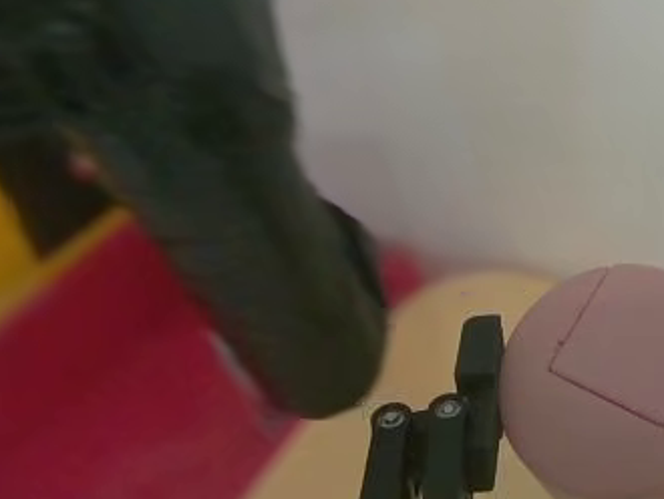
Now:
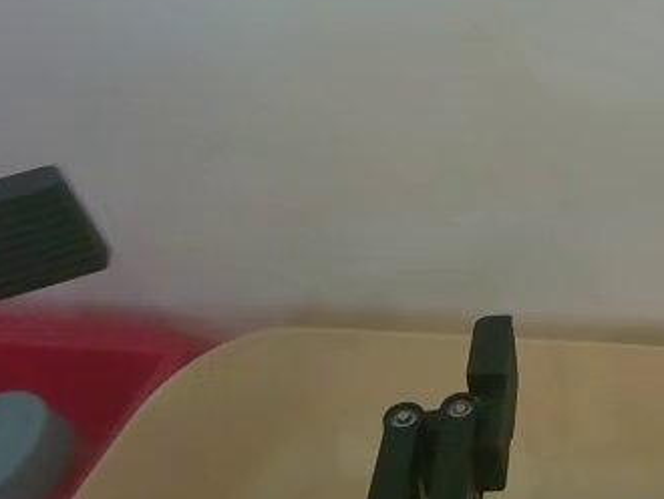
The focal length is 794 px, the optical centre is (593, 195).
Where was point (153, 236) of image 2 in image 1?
[404, 174]
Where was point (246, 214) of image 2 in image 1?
[499, 176]
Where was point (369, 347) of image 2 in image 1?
hidden
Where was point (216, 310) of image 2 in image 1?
[425, 245]
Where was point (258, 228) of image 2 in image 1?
[503, 189]
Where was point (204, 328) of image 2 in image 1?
[407, 258]
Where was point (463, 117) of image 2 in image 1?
out of view
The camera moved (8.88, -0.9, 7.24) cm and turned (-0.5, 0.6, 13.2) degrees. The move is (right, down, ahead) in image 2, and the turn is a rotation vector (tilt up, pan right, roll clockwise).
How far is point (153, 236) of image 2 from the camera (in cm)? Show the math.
Same point in image 1: (404, 174)
Lens distortion: small
With the camera's turn undone = (404, 174) rotated by (0.5, -0.6, -13.2) degrees = (395, 212)
Shift in x = 395 − 153 = 242 px
Pixels from centre = 395 − 593 = -198 px
Depth = (focal length × move right − pixels from centre × move ahead) ÷ shift = (794 × 8.88 − (-198) × 7.24) ÷ 242 = (7050.72 − (-1433.52)) ÷ 242 = 8484.24 ÷ 242 = 35.1 cm
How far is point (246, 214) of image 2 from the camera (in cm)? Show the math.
Same point in image 1: (499, 176)
Lens distortion: small
With the camera's turn undone = (499, 176) rotated by (0.5, -0.6, -13.2) degrees = (488, 192)
Shift in x = 488 − 246 = 242 px
Pixels from centre = 488 − 593 = -105 px
Depth = (focal length × move right − pixels from centre × move ahead) ÷ shift = (794 × 8.88 − (-105) × 7.24) ÷ 242 = (7050.72 − (-760.2)) ÷ 242 = 7810.92 ÷ 242 = 32.3 cm
